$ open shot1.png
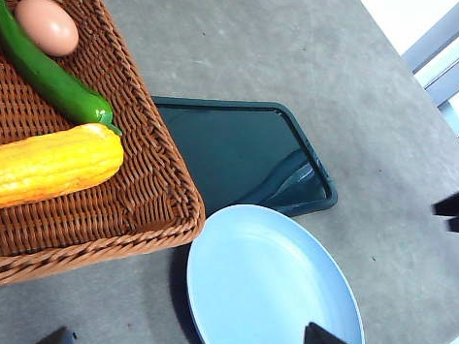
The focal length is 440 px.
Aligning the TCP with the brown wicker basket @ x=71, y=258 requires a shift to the left.
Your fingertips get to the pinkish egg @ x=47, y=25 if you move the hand 127 mm left, 104 mm up and 325 mm forward.
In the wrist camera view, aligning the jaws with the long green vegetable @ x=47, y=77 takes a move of 122 mm left and 62 mm up.
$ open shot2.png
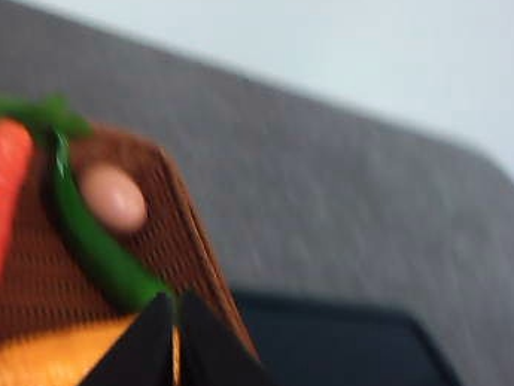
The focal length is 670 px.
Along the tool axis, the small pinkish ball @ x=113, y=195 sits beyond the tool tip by 348 mm.
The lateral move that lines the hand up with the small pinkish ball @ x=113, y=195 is 47 mm left.
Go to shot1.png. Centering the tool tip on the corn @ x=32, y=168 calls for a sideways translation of 106 mm left.
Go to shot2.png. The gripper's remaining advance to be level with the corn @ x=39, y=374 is 172 mm.
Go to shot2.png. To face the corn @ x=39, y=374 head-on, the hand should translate 69 mm left and 154 mm down.
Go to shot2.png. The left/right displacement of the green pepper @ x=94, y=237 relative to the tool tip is 58 mm left.
